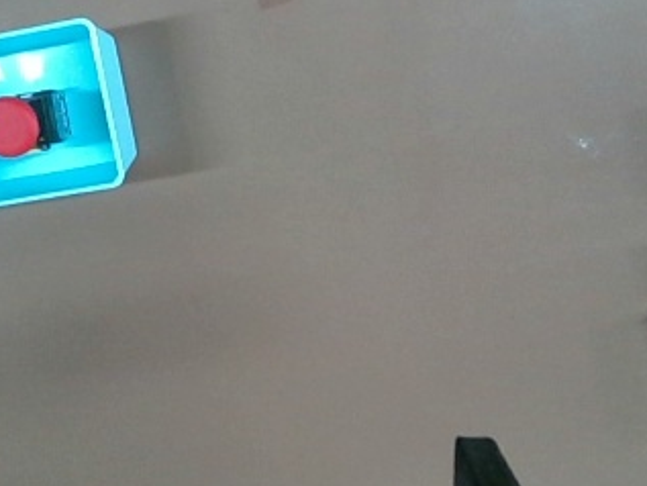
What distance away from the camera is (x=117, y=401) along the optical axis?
61.0 cm

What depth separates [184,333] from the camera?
23.50 inches

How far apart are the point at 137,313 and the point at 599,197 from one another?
0.35m

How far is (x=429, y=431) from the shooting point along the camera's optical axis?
2.022 ft

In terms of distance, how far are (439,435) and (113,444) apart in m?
0.25

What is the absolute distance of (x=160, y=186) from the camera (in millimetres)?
570

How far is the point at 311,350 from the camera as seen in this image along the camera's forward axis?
1.970 feet

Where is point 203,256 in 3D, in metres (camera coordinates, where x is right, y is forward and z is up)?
(-0.089, 0.582, -0.009)

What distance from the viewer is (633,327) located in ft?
1.96

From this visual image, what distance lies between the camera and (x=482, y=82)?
55.3cm

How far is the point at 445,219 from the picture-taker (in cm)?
57.7

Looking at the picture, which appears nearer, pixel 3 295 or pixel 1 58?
pixel 1 58

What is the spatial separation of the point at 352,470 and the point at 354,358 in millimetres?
90

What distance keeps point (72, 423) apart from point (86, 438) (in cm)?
1.6

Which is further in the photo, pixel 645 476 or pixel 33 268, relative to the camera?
pixel 645 476

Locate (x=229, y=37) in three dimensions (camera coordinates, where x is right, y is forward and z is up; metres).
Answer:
(-0.066, 0.544, 0.145)

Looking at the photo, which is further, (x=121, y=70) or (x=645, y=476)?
(x=645, y=476)

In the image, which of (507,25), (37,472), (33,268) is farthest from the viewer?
(37,472)

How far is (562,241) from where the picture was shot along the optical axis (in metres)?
0.58

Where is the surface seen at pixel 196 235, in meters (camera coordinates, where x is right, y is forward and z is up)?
(-0.093, 0.579, 0.006)

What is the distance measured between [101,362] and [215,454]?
0.11 m

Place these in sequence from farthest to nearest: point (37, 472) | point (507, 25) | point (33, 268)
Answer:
point (37, 472)
point (33, 268)
point (507, 25)

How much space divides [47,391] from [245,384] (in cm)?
15.2
